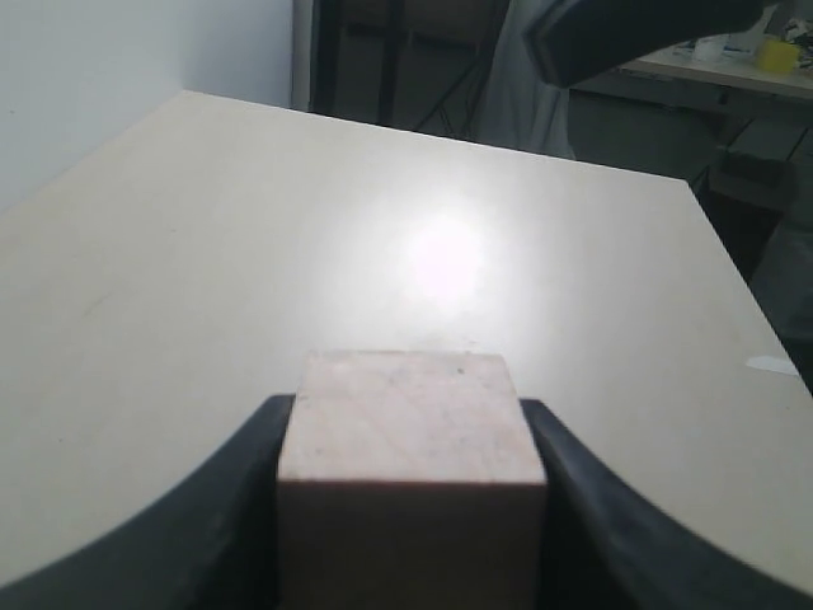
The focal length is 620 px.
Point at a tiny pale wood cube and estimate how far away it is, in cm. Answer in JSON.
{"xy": [410, 488], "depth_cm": 8.5}
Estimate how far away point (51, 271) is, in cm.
49.0
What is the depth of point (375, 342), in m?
0.475
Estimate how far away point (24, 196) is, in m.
0.576
